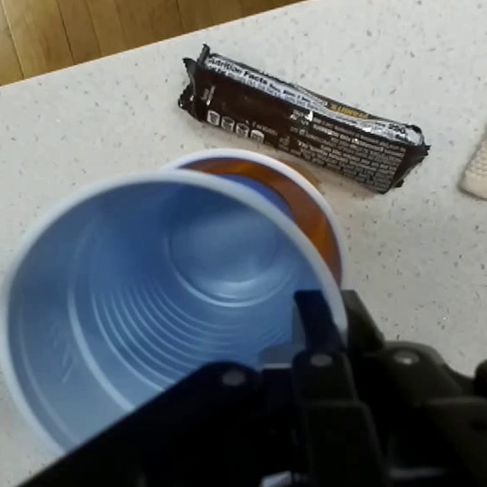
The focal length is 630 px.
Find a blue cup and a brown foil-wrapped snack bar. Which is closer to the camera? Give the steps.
Blue cup: at (161, 269), depth ~ 24.1 cm
Brown foil-wrapped snack bar: at (264, 108), depth ~ 31.0 cm
Comparison: 24.1 < 31.0
Answer: blue cup
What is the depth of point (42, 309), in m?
0.184
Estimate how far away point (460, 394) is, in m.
0.109
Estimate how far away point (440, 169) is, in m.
0.322
